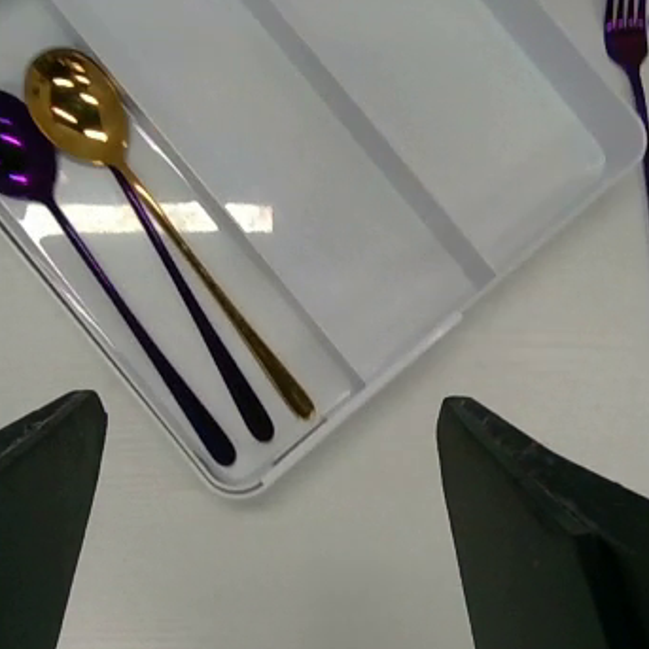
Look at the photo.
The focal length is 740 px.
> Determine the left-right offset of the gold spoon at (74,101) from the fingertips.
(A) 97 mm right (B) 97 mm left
B
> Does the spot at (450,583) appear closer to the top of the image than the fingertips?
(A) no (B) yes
A
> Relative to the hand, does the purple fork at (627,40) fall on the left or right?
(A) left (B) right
B
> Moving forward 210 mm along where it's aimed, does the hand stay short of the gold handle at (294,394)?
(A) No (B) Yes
A
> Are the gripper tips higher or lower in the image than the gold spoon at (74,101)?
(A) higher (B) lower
B
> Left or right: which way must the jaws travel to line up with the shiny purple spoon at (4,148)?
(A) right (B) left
B
